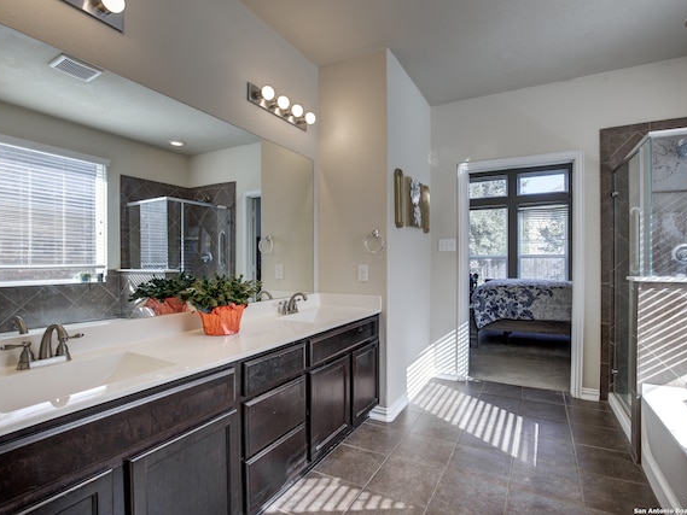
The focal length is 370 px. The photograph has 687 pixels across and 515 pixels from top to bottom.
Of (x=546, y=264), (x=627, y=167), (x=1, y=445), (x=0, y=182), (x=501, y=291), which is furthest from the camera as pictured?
(x=546, y=264)

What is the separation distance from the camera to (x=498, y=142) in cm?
330

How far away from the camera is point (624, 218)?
271 cm

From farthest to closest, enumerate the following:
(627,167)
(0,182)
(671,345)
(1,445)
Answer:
(627,167), (671,345), (0,182), (1,445)

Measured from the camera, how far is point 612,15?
222 cm

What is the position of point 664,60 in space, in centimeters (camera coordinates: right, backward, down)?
(243, -273, -149)

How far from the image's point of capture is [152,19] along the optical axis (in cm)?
171

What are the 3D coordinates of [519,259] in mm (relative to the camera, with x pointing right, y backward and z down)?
(3230, -6670, 45)

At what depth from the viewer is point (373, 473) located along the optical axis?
2.00m

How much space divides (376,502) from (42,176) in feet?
6.49

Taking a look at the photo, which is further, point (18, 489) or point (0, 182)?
point (0, 182)

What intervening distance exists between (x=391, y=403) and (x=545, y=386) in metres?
1.56

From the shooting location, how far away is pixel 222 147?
2.13 metres

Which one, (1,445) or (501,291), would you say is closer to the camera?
(1,445)

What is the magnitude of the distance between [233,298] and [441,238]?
2.30 m

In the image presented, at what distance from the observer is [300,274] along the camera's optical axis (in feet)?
8.89

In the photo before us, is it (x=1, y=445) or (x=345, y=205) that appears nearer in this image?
(x=1, y=445)

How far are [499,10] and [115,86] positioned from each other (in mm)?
2150

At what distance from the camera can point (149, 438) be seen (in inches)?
45.9

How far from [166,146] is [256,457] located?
152 centimetres

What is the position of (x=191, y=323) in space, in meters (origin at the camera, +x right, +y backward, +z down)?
(-0.78, -1.93, 0.34)

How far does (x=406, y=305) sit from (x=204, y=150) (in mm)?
1854

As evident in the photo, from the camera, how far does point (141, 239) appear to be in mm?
1711
